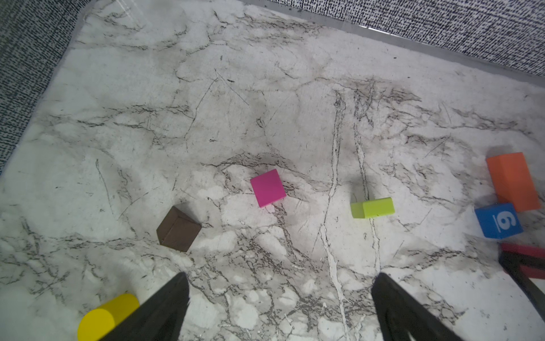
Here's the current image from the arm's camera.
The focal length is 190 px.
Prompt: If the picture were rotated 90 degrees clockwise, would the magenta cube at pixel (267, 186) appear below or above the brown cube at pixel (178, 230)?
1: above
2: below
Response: 2: below

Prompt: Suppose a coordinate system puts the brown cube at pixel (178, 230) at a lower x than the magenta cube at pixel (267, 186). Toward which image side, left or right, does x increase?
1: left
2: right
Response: 2: right

